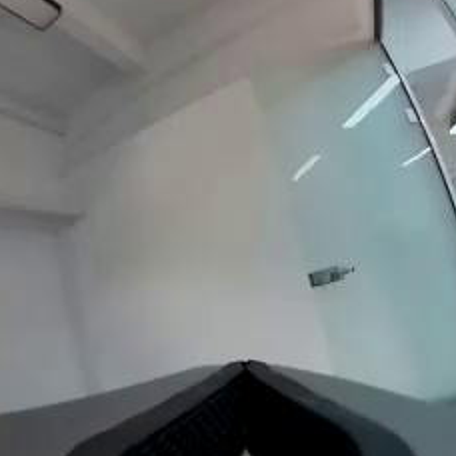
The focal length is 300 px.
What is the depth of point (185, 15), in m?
2.41
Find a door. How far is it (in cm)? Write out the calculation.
Pixel: (381, 259)
Edges: (303, 250), (450, 209)
Size in the image = √((450 − 303)² + (250 − 209)²) = 153 px
True size ≈ 85.8 cm
Distance = focal length × true size ÷ size in the image = 300 × 85.8 ÷ 153 = 168.2 cm
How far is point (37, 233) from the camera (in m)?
2.50
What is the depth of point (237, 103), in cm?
211.2
